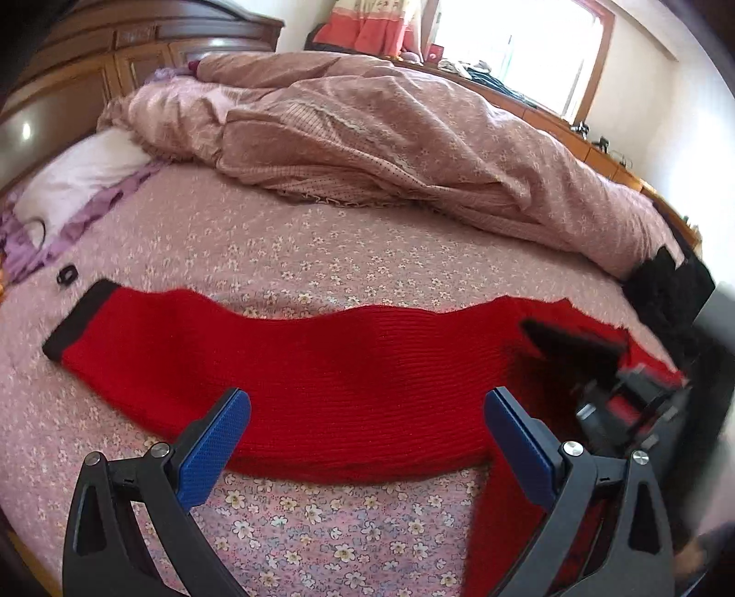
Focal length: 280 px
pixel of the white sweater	No white sweater visible
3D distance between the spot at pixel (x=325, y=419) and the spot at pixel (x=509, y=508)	0.143 meters
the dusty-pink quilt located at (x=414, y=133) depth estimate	0.325 meters
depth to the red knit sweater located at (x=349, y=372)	0.196 meters
